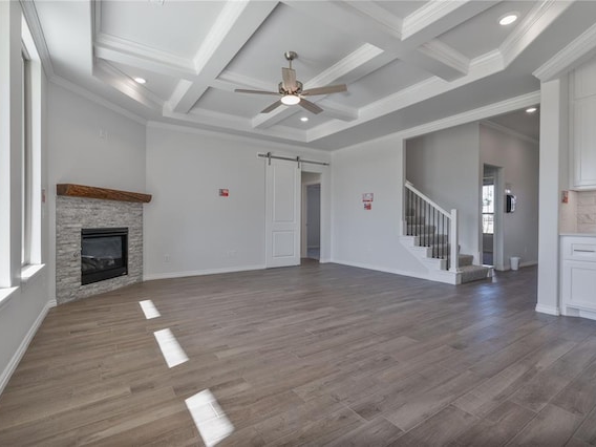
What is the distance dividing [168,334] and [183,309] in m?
0.86

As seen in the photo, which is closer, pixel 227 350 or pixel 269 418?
pixel 269 418

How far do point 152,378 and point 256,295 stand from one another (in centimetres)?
248

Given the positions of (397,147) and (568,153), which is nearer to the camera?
(568,153)

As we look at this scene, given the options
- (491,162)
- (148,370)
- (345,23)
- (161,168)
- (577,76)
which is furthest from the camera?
(491,162)

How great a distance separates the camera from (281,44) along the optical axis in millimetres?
3583

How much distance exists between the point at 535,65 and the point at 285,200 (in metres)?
5.07

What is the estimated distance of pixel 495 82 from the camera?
13.5 feet

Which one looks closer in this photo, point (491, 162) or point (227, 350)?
point (227, 350)

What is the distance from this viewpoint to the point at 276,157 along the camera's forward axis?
731 cm

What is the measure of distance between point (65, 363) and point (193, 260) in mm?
3792

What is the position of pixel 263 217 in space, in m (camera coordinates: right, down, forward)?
(-0.81, -0.14, 7.14)

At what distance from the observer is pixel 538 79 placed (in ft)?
12.8

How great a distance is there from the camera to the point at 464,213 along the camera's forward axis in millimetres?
6677

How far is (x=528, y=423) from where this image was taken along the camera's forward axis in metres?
1.79

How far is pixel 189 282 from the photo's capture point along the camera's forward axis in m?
5.45

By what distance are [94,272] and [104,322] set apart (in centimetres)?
158

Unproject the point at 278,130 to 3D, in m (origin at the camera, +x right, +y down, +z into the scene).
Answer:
(-0.44, -2.07, 6.81)

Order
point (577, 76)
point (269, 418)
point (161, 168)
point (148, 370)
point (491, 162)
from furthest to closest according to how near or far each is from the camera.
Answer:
point (491, 162) > point (161, 168) > point (577, 76) > point (148, 370) > point (269, 418)

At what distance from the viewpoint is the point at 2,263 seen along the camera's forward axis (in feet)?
7.05

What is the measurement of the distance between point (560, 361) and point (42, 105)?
18.9 feet

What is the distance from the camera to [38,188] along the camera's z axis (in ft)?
10.8

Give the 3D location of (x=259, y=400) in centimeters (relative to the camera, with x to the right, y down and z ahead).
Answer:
(-25, 114, 195)
